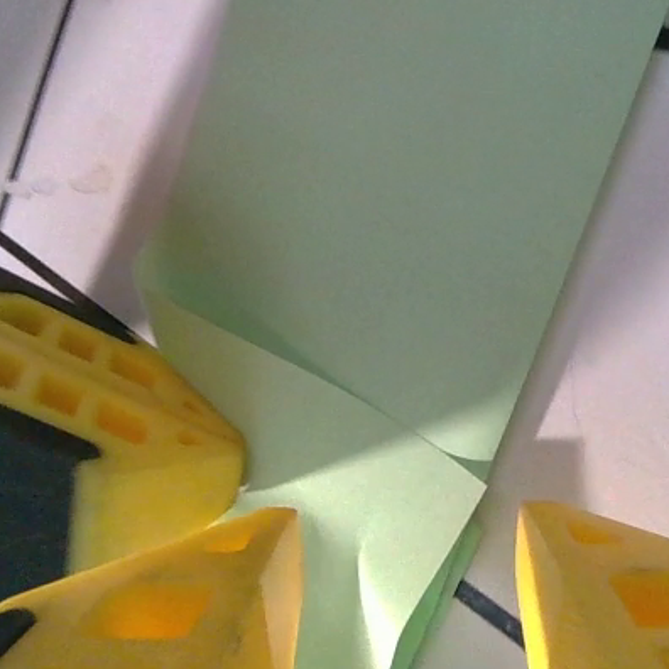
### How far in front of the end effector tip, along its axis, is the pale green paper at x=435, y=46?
About 0.068 metres.

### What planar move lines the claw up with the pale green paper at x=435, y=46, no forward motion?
It needs 0.006 metres right and 0.058 metres up.

